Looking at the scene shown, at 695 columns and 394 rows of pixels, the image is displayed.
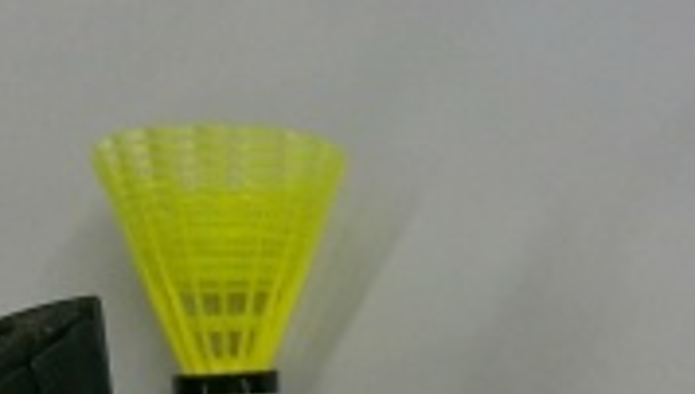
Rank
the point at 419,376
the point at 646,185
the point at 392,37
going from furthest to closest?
the point at 392,37, the point at 646,185, the point at 419,376

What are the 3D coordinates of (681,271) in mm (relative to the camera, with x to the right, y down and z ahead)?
(97, 21, 234)

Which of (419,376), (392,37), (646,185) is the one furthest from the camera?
(392,37)

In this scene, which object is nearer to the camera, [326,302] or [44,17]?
[326,302]

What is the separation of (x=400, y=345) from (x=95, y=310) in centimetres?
14.7

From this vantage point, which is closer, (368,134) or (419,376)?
(419,376)

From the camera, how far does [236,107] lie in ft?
0.876

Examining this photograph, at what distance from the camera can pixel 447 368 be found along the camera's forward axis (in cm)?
22.6

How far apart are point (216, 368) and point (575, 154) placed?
4.90 inches

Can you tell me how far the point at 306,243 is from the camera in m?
0.214

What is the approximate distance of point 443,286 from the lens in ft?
0.777

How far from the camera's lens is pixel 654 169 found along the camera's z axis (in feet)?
0.818

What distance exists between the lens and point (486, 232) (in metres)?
0.243

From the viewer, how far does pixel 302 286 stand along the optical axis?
23.9 centimetres

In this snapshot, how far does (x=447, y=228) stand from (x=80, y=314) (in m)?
0.166

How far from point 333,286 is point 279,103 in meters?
0.062

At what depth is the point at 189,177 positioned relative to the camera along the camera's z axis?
19.7cm

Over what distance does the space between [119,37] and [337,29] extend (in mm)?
68

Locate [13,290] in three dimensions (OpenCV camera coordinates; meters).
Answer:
(-0.091, 0.027, 0.245)

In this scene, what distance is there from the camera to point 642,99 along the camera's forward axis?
0.854 ft

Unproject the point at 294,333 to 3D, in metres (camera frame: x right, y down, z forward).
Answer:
(-0.014, 0.038, 0.233)

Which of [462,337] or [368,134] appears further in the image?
[368,134]

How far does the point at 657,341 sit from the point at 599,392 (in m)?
0.023
